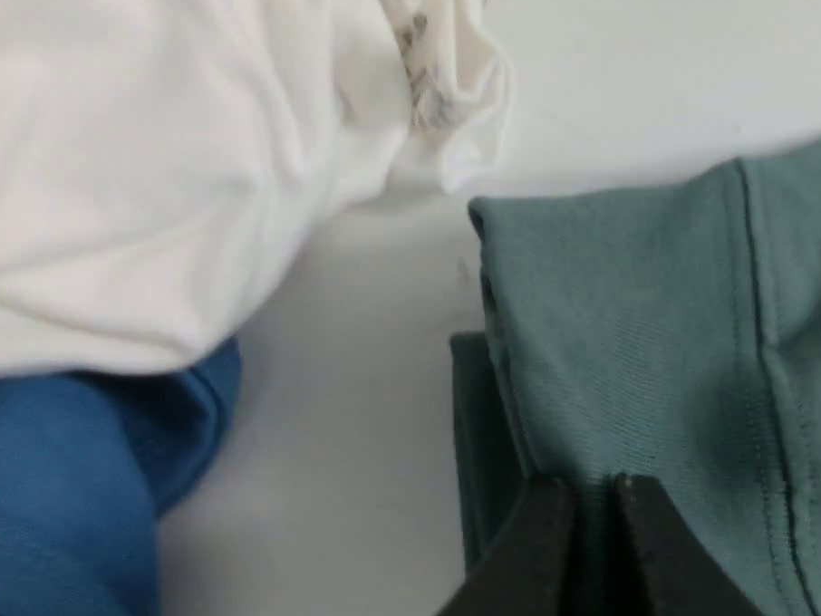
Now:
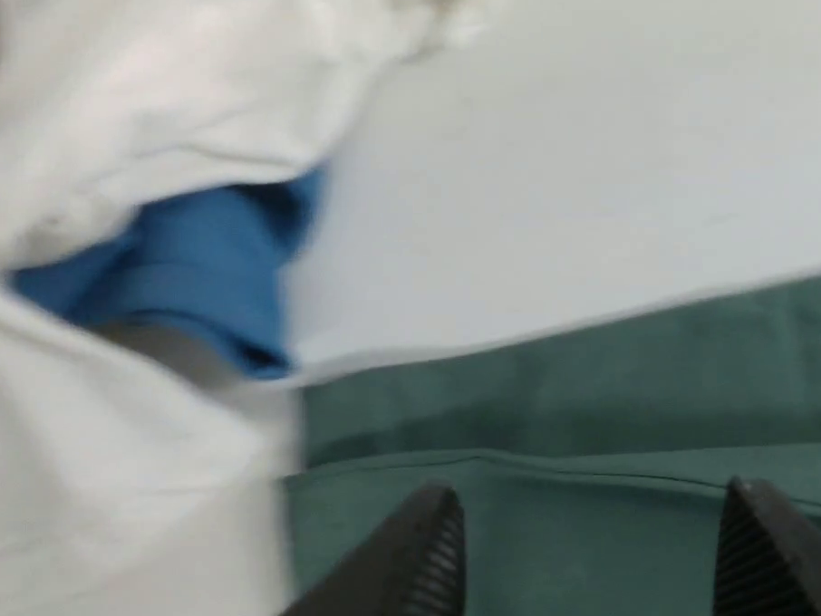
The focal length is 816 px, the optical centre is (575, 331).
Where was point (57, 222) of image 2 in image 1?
out of view
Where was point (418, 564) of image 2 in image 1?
on the gripper
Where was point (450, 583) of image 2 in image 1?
on the gripper
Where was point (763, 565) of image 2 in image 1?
on the gripper
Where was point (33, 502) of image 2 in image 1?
out of view
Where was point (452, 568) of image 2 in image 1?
on the gripper
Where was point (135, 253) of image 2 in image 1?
out of view
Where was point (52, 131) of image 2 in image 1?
out of view
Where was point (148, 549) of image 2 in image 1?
out of view
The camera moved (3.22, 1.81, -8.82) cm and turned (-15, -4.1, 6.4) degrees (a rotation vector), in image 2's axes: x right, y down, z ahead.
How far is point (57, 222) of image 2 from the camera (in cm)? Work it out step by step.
Same point in image 1: out of view, so can't triangulate
Depth by eye ~ 19.3 cm
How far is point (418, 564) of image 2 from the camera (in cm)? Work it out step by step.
Same point in image 1: it moves with the camera, so can't triangulate
Depth by eye ~ 9.1 cm
